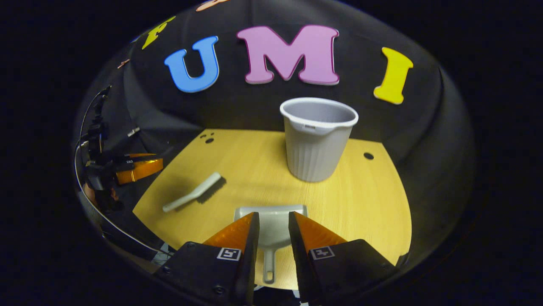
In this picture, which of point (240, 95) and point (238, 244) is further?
point (240, 95)

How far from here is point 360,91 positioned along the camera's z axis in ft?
1.24

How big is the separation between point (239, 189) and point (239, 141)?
13.63 inches

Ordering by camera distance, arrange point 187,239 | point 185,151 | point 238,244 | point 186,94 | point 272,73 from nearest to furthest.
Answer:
point 238,244 → point 187,239 → point 272,73 → point 186,94 → point 185,151

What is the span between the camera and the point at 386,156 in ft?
1.64

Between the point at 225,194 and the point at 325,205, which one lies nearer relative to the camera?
the point at 325,205

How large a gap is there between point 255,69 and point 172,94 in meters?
0.46

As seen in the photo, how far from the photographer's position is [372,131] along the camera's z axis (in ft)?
1.70

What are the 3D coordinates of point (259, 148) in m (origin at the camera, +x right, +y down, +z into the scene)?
(-0.063, -0.043, 0.648)

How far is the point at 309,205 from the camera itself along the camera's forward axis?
383 millimetres

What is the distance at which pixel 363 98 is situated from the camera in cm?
39.4

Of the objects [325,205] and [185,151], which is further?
[185,151]

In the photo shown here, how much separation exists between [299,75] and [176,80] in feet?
1.84

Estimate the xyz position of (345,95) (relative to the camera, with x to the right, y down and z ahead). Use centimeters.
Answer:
(28.0, -26.2, 41.4)

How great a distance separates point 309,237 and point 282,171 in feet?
1.41

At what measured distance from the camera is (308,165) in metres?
0.41

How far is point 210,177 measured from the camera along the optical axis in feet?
1.42

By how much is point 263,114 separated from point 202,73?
0.36m

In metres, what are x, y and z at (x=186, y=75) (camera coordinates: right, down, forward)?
(-0.387, -0.413, 0.404)

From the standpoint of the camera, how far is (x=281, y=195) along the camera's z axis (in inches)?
16.82

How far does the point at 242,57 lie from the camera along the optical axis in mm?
353

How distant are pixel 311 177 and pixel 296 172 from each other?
55 mm

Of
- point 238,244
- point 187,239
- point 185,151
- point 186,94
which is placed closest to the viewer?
point 238,244
